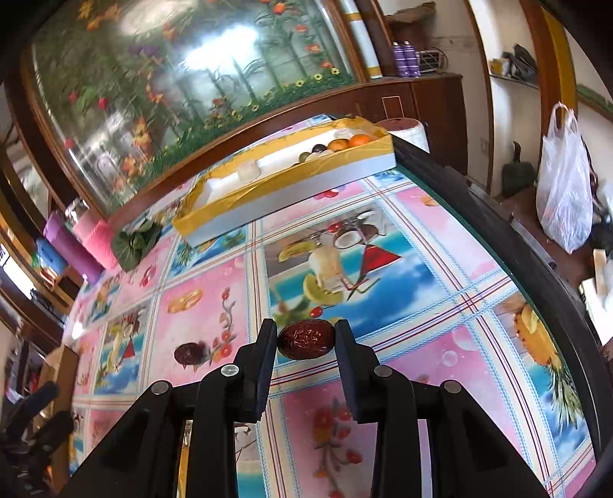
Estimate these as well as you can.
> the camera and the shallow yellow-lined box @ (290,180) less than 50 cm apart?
Yes
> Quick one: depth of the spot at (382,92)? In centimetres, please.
The depth is 96.8 cm.
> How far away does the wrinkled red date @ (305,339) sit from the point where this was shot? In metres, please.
About 0.114 m.
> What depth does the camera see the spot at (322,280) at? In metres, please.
Estimated at 0.186 m.
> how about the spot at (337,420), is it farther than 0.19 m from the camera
No
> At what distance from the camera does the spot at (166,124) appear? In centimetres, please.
The depth is 97.7 cm.
